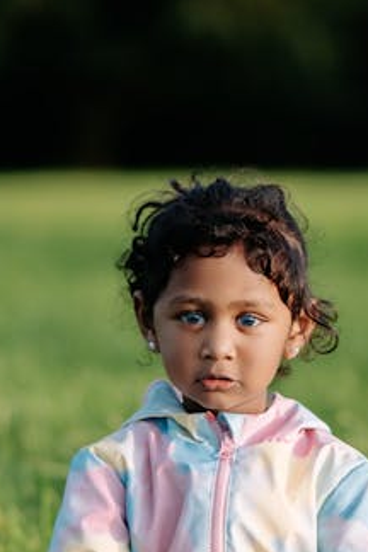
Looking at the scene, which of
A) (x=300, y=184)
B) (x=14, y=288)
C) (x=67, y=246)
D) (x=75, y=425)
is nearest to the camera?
(x=75, y=425)

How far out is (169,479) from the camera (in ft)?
7.50

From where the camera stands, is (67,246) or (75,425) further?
(67,246)

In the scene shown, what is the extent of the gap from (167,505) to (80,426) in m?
2.50

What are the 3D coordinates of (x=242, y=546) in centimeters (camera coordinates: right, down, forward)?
(9, 42, 224)

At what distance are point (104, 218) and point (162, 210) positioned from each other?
1467cm

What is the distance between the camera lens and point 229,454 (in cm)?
229

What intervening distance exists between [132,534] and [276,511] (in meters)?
0.23

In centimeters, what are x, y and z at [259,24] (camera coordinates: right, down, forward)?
(191, -634, 3696)

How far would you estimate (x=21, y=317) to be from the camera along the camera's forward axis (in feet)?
27.1

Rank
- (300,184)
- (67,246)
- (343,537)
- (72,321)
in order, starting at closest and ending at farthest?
(343,537)
(72,321)
(67,246)
(300,184)

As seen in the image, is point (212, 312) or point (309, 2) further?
point (309, 2)

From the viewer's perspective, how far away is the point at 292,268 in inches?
93.5

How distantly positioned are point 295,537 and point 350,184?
22348mm

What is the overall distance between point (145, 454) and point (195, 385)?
13cm

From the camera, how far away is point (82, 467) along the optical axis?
7.56 ft

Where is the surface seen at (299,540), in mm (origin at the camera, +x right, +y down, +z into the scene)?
(178, 411, 2260)

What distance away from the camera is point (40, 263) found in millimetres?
12004

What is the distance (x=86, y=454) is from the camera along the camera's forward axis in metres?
2.31

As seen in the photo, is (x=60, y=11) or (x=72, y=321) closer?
(x=72, y=321)

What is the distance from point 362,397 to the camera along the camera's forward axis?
17.4ft

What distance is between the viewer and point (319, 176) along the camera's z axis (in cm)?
2854

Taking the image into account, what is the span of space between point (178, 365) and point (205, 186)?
1.04 feet
